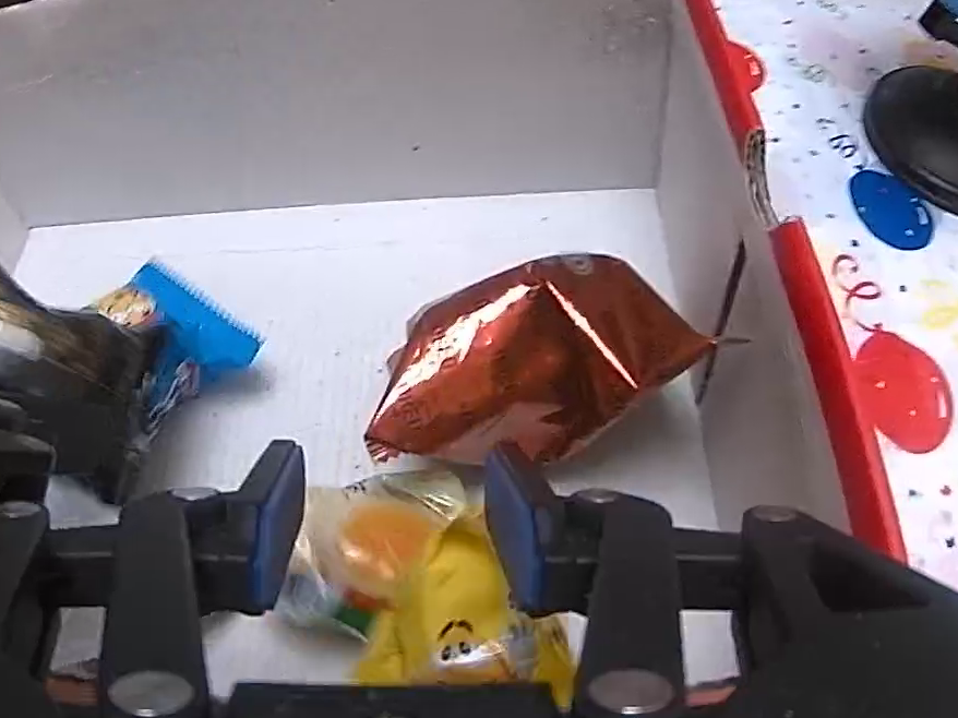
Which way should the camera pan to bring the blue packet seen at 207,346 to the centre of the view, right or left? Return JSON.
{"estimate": "left"}
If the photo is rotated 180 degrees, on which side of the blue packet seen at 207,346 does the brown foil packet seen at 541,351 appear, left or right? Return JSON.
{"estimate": "left"}
